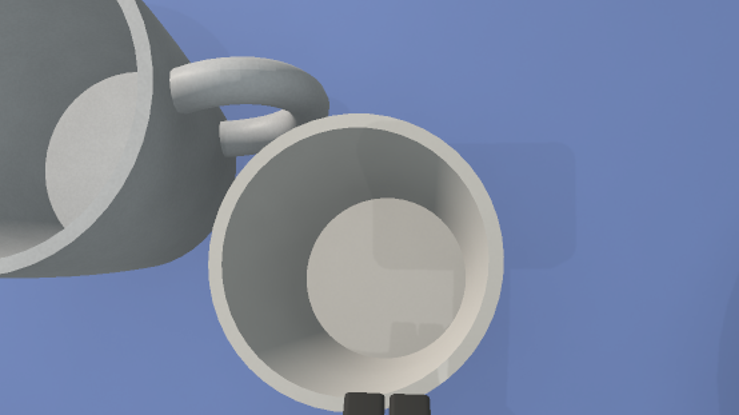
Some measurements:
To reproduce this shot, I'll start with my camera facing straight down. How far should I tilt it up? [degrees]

13

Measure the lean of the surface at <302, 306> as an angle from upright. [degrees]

8

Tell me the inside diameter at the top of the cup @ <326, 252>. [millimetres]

56

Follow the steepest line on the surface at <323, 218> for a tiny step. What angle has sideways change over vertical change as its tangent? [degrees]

9

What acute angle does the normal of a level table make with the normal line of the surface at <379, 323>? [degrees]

0

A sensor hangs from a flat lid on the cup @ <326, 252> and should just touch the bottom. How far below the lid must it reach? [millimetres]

51

